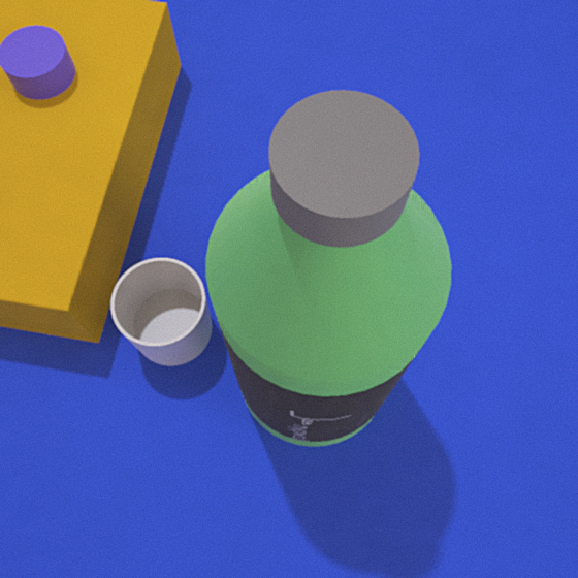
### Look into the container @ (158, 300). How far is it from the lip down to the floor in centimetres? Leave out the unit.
3

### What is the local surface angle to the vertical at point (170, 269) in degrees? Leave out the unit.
2

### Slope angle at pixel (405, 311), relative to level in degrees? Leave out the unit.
59

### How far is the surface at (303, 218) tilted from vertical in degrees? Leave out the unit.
0

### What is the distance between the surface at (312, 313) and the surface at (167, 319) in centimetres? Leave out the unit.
15

